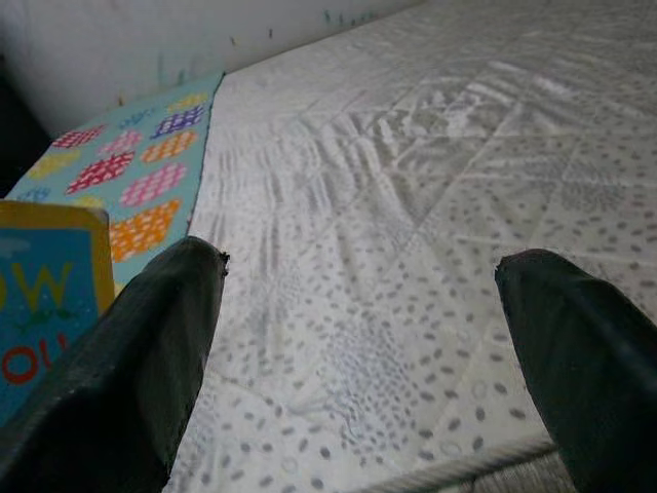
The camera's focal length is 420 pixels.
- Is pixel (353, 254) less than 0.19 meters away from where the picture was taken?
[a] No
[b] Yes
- [a] No
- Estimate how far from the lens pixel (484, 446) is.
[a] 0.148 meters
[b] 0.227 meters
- [b] 0.227 meters
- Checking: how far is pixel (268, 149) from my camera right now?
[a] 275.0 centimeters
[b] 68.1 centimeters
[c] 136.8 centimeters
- [b] 68.1 centimeters
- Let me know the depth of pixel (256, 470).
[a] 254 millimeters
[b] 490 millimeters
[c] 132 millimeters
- [a] 254 millimeters
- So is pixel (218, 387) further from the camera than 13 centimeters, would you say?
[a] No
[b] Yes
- [b] Yes
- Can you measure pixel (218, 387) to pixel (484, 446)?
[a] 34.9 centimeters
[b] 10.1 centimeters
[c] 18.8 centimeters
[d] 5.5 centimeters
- [c] 18.8 centimeters
